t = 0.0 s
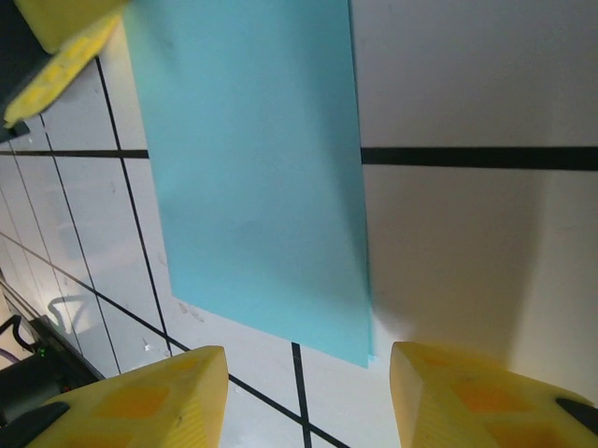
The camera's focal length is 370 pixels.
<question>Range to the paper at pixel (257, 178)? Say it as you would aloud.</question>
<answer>Eleven centimetres.</answer>
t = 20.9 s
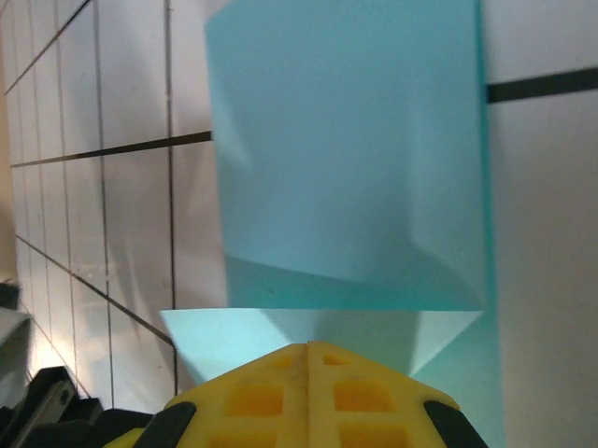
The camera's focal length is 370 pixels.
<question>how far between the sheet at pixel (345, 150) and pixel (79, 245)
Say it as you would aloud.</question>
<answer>Twenty-eight centimetres.</answer>
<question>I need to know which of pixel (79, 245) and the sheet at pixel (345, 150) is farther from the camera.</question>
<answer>Pixel (79, 245).</answer>
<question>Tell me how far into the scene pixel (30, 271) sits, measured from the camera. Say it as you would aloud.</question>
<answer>Forty-seven centimetres.</answer>
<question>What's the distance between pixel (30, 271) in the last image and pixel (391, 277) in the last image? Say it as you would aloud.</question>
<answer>Fifty-three centimetres.</answer>
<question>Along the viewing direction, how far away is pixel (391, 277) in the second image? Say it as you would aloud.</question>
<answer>Nine centimetres.</answer>
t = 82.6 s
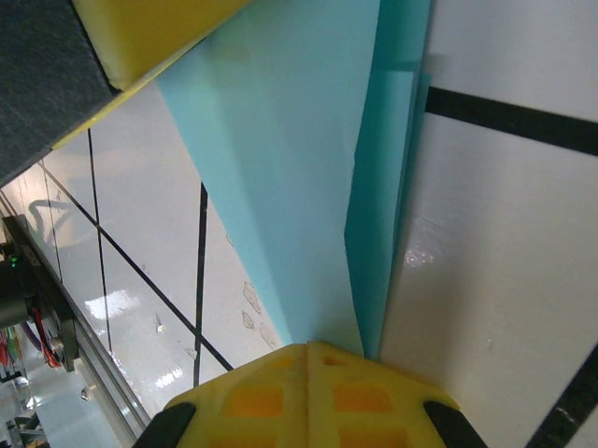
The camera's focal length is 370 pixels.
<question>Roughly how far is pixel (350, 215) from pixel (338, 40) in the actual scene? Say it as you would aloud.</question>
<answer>Three centimetres.</answer>
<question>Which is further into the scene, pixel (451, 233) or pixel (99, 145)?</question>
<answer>Pixel (99, 145).</answer>
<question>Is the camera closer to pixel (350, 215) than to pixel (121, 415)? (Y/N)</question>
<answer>Y.</answer>
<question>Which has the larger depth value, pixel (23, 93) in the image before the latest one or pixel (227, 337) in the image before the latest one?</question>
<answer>Pixel (23, 93) in the image before the latest one.</answer>
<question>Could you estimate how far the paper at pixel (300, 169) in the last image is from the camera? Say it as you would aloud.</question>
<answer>Eight centimetres.</answer>
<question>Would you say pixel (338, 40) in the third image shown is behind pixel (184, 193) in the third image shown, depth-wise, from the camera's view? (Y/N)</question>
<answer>N.</answer>
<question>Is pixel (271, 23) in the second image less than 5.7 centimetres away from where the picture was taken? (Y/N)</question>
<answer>N.</answer>
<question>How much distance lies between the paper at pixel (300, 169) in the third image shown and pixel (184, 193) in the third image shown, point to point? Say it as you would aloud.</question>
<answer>Six centimetres.</answer>
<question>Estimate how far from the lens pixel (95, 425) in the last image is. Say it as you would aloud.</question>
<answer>Thirty-two centimetres.</answer>
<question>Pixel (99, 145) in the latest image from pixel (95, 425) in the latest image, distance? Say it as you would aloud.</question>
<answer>Twenty-seven centimetres.</answer>
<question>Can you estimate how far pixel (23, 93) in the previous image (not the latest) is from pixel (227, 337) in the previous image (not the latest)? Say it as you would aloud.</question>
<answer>Forty-six centimetres.</answer>
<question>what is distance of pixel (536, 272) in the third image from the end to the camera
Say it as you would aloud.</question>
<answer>Seven centimetres.</answer>
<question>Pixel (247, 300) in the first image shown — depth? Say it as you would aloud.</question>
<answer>Fourteen centimetres.</answer>
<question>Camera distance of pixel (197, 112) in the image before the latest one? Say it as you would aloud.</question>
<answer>Fifteen centimetres.</answer>
